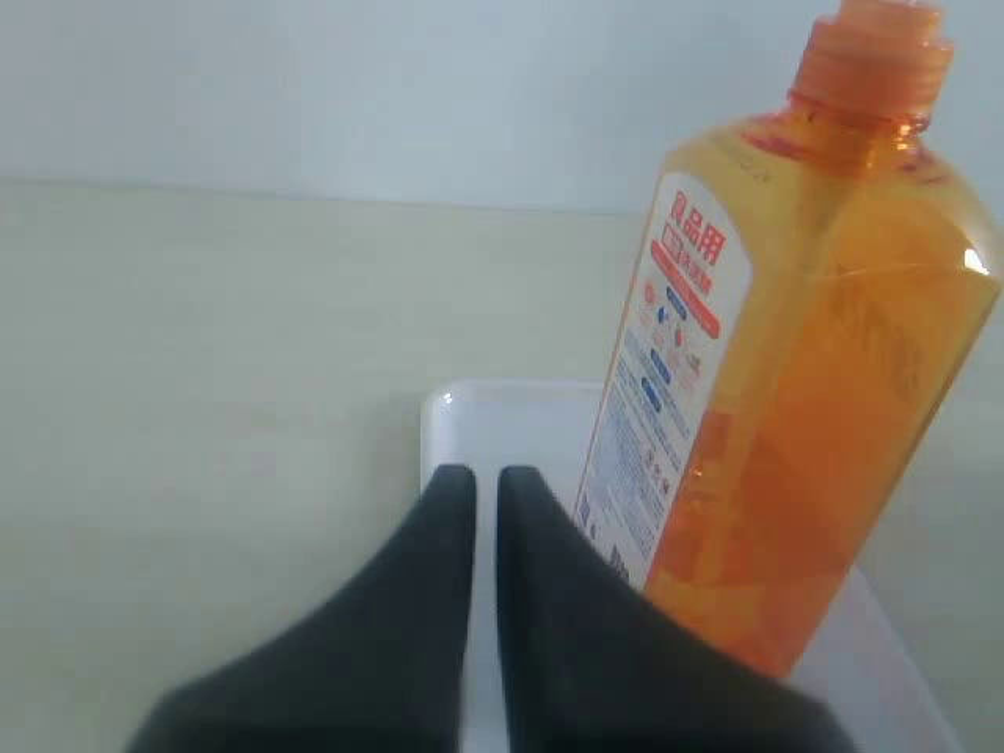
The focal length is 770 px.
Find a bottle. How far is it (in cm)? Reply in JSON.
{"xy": [813, 291], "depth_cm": 19.1}
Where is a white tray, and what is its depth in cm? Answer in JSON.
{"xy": [490, 427], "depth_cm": 42.8}
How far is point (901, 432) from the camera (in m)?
0.217
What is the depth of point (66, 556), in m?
0.333
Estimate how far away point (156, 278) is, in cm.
53.5
